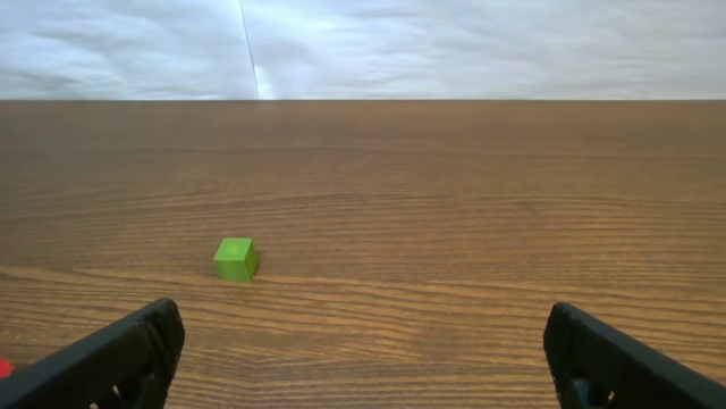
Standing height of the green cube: 0.9 inches
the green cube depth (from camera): 12.4 inches
